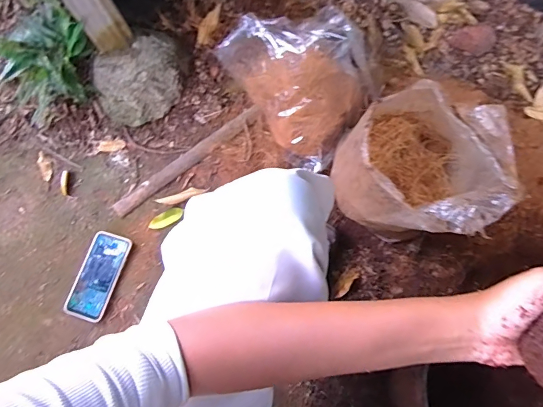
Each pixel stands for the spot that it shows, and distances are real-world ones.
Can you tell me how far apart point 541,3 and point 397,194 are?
691 mm

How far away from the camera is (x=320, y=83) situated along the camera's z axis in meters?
0.78

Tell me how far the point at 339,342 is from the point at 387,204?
34.5cm

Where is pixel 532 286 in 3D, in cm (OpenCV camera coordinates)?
(18.8, 6.0, 28.8)

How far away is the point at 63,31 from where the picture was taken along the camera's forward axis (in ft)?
2.62

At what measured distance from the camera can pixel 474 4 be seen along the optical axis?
94.9 cm

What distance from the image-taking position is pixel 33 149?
0.91m

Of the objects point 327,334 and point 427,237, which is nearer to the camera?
point 327,334

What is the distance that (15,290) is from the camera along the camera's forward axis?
0.80 meters

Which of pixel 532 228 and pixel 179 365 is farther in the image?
pixel 532 228

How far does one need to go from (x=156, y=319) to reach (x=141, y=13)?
80.7 centimetres

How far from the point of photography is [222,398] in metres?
0.42

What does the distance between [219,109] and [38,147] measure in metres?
0.42

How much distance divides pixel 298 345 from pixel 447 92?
2.693 feet

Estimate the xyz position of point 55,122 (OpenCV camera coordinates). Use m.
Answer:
(-0.498, -0.186, 0.918)

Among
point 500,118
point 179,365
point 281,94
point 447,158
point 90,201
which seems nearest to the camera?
point 179,365

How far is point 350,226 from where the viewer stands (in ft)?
2.76

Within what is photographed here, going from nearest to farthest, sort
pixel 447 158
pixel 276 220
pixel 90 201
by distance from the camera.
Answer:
pixel 276 220, pixel 447 158, pixel 90 201

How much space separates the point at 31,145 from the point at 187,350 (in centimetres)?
80.3

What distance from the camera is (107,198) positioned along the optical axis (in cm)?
87.4

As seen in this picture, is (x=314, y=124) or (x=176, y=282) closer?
(x=176, y=282)

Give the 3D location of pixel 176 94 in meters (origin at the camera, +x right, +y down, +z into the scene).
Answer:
(-0.217, -0.249, 0.909)

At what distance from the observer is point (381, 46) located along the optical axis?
987 millimetres
